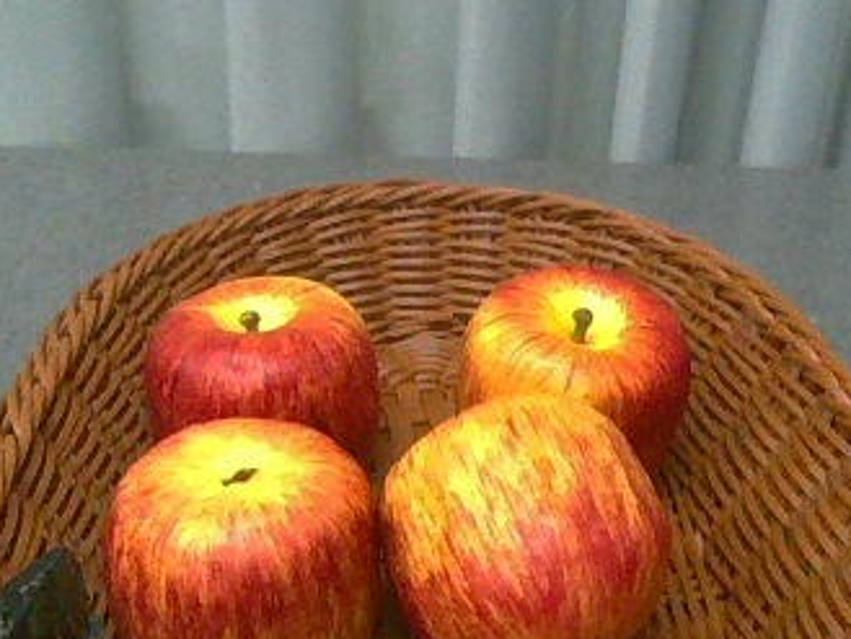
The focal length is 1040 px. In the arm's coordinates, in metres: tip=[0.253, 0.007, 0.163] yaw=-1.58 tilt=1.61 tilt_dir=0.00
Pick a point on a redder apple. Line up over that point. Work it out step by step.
Redder apple: pixel (239, 526)
Where the gripper would land: below the image
Gap right in the image ≈ -0.045 m
Gap up in the image ≈ 0.105 m
Image right, in the arm's axes = (cos(yaw), sin(yaw)) = (cos(-1.58), sin(-1.58)) = (-0.009, -1.000)
Image up, in the arm's axes = (-sin(yaw), cos(yaw)) = (1.000, -0.009)
Move = gap right * image right + gap up * image up = -0.045 * (-0.009, -1.000) + 0.105 * (1.000, -0.009) = (0.105, 0.044) m
Target = tip + move = (0.253, 0.007) + (0.105, 0.044) = (0.358, 0.051) m
Length of the move = sqrt(0.105^2 + 0.044^2) = 0.114 m
Already lined up (within 0.02 m)? 0.114 >= 0.02, so no
